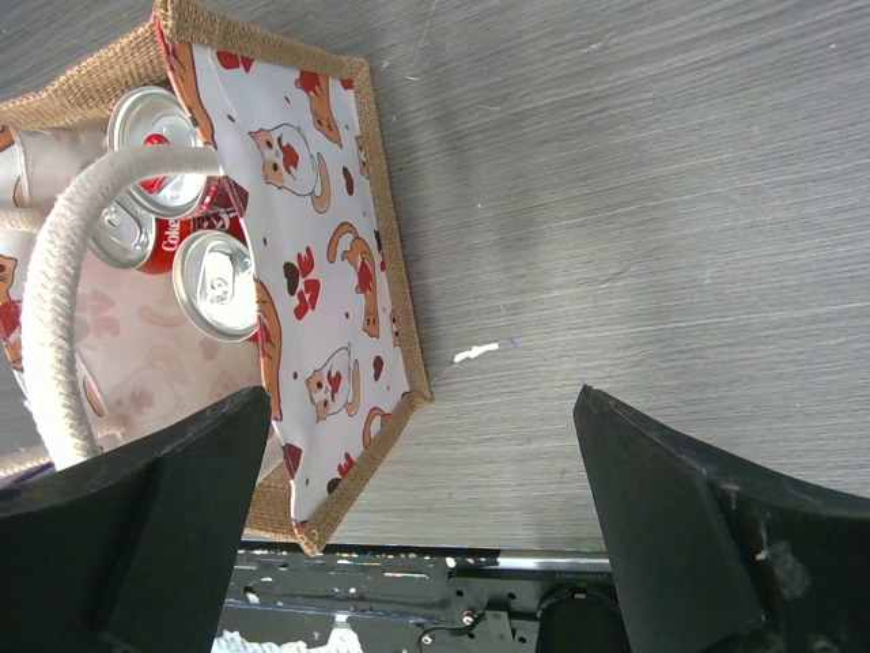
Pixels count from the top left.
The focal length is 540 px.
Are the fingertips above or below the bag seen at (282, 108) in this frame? below
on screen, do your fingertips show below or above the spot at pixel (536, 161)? below
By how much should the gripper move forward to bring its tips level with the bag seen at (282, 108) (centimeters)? 14.7 cm
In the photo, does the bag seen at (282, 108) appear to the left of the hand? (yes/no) yes
